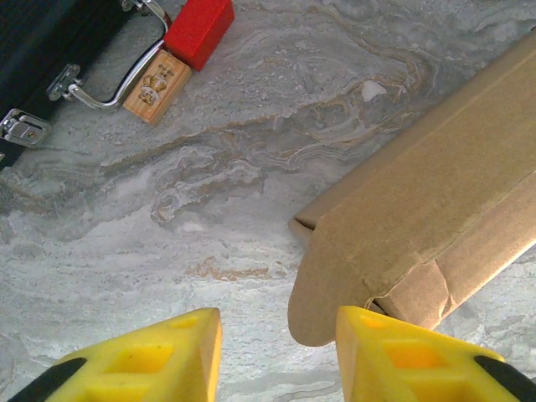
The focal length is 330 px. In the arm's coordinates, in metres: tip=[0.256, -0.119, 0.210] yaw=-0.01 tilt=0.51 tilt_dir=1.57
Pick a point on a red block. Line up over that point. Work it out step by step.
Red block: pixel (198, 29)
Going straight down, the gripper lands at: (277, 256)
Gap right in the picture ~ -0.063 m
Gap up in the picture ~ 0.185 m
Picture right, in the arm's axes = (cos(yaw), sin(yaw)) = (cos(-0.01), sin(-0.01)) = (1.000, -0.010)
Picture up, in the arm's axes = (-sin(yaw), cos(yaw)) = (0.010, 1.000)
Move = gap right * picture right + gap up * picture up = -0.063 * (1.000, -0.010) + 0.185 * (0.010, 1.000) = (-0.061, 0.186) m
New position = tip + move = (0.256, -0.119) + (-0.061, 0.186) = (0.195, 0.067) m
Distance to move = sqrt((-0.061)**2 + 0.186**2) = 0.196 m
Lined up to begin with (within 0.02 m)? 0.196 >= 0.02, so no
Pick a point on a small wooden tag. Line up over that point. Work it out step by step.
Small wooden tag: pixel (157, 83)
Going straight down, the gripper lands at: (277, 256)
Gap right in the picture ~ -0.101 m
Gap up in the picture ~ 0.148 m
Picture right, in the arm's axes = (cos(yaw), sin(yaw)) = (cos(-0.01), sin(-0.01)) = (1.000, -0.010)
Picture up, in the arm's axes = (-sin(yaw), cos(yaw)) = (0.010, 1.000)
Move = gap right * picture right + gap up * picture up = -0.101 * (1.000, -0.010) + 0.148 * (0.010, 1.000) = (-0.100, 0.149) m
New position = tip + move = (0.256, -0.119) + (-0.100, 0.149) = (0.156, 0.030) m
Distance to move = sqrt((-0.100)**2 + 0.149**2) = 0.179 m
Lined up to begin with (within 0.02 m)? 0.179 >= 0.02, so no
